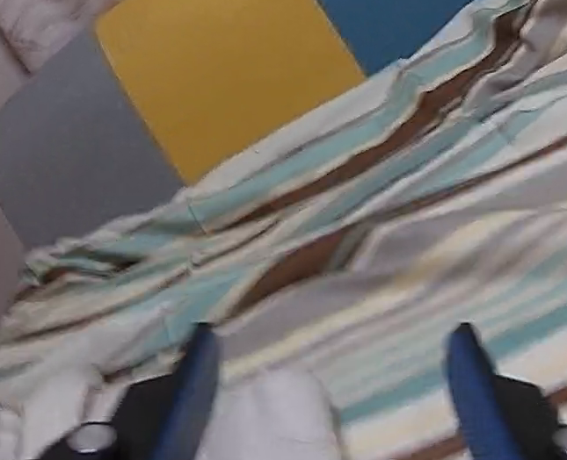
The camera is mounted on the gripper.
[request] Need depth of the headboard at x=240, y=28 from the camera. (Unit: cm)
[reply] 92.6 centimeters.
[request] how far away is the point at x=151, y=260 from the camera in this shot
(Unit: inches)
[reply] 35.2 inches.
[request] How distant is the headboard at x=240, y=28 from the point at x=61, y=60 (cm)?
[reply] 37.8 centimeters.
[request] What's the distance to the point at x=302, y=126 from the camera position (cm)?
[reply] 93.7 centimeters.
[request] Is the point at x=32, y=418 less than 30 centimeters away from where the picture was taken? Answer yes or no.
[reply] No.
